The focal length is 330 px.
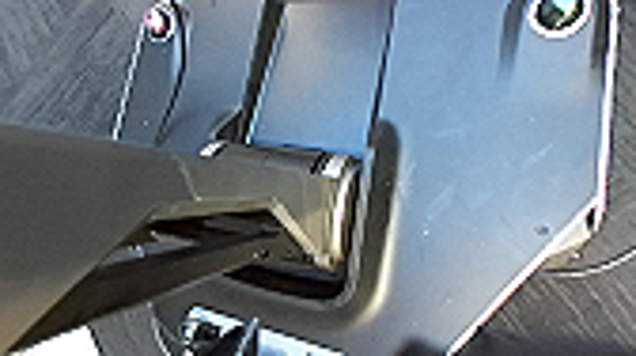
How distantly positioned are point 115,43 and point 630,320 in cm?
129.3

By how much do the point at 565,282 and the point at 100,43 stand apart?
49.54 inches

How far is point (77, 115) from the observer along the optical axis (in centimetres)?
97.1

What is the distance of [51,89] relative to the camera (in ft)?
3.344

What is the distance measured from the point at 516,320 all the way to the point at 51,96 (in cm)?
133.4

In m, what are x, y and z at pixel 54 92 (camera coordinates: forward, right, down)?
(1.012, -0.783, -0.272)

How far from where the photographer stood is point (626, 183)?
520mm

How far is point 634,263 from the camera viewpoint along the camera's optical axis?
51.2cm

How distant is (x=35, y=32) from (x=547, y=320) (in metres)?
1.555

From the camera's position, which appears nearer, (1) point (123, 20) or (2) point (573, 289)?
(2) point (573, 289)

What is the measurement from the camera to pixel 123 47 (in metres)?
0.936

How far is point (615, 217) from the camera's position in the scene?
1.723ft

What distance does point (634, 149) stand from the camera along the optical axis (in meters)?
0.517

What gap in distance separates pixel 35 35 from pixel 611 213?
1.561 m

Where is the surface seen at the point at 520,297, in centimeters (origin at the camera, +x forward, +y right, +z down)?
(55.9, 36.0, 19.8)

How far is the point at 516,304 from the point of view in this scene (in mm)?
560

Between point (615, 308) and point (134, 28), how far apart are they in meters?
1.229

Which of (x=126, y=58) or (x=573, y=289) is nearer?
(x=573, y=289)

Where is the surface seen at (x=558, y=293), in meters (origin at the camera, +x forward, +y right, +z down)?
(0.542, 0.412, 0.186)

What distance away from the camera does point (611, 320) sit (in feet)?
1.687
